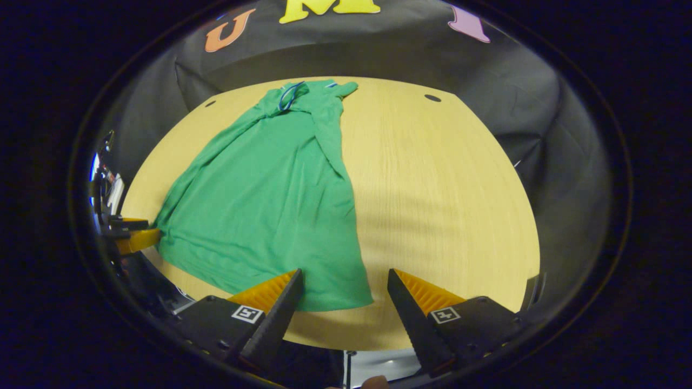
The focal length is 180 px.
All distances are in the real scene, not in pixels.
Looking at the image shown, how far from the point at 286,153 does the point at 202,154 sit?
0.614 feet

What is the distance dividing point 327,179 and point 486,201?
25.0 cm

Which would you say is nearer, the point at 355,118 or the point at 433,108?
the point at 355,118

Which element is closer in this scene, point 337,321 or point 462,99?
point 337,321

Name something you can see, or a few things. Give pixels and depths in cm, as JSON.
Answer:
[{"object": "table", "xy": [443, 194], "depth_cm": 21.5}]

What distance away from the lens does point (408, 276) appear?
123 mm

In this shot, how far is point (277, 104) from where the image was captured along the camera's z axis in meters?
0.321

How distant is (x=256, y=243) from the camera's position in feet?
0.573

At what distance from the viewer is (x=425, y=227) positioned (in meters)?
0.191

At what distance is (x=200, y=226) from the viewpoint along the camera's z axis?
0.177 metres

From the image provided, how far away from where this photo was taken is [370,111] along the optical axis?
32.3 centimetres

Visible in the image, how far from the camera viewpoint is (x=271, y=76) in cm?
48.1

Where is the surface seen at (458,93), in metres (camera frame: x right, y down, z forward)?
(0.428, -0.458, 0.435)

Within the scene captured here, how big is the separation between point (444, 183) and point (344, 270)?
19.1 centimetres

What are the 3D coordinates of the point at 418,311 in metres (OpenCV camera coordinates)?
(0.042, 0.075, 0.075)

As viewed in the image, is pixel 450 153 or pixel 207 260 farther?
pixel 450 153

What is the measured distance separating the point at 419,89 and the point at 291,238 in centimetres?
62.2

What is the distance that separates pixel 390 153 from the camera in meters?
0.253
